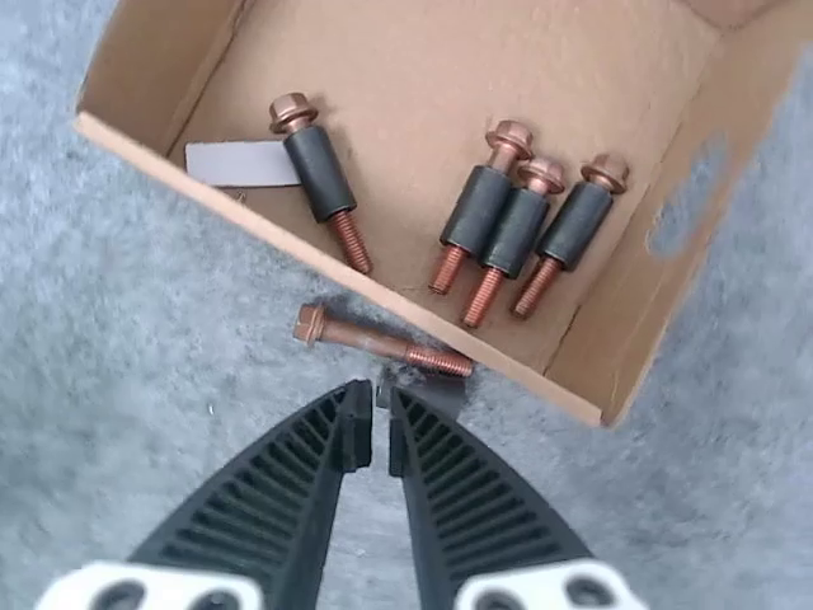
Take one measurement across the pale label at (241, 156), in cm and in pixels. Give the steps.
Real size ≈ 1.9 cm
Endpoints: (241, 141), (243, 186)
Size in the image = √((243 - 241)² + (186 - 141)²) = 45 px
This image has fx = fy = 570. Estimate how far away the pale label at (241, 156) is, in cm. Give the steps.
Distance from the camera = focal length · real size / size in the image = 570 · 1.9 / 45 = 24.1 cm
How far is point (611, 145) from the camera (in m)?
0.251
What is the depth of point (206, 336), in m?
0.234
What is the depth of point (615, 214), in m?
0.250
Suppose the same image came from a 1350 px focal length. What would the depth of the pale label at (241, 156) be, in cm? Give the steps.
Distance from the camera = focal length · real size / size in the image = 1350 · 1.9 / 45 = 57.0 cm
